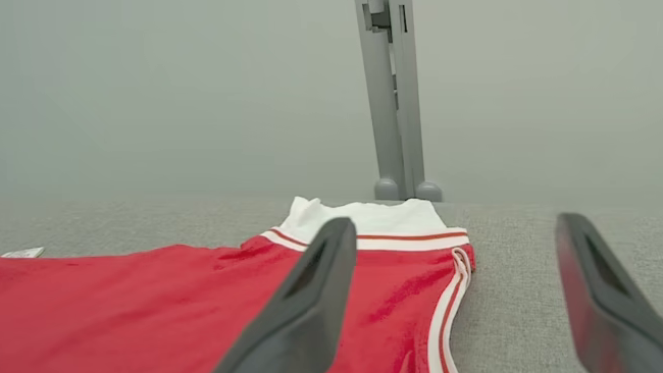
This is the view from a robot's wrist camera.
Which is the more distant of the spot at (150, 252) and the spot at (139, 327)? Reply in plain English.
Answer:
Of the spot at (150, 252) and the spot at (139, 327), the more distant from the viewpoint is the spot at (150, 252).
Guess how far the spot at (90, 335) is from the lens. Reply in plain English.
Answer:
In this image, the depth of the spot at (90, 335) is roughly 13.6 in.
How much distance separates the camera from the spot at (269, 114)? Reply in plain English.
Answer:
From the lens, the spot at (269, 114) is about 32.2 in away.
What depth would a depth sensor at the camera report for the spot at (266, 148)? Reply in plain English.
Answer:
The camera's distance to the spot at (266, 148) comes out to 33.4 in.
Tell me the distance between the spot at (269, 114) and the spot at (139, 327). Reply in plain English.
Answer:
The segment joining the spot at (269, 114) and the spot at (139, 327) has a length of 20.3 in.
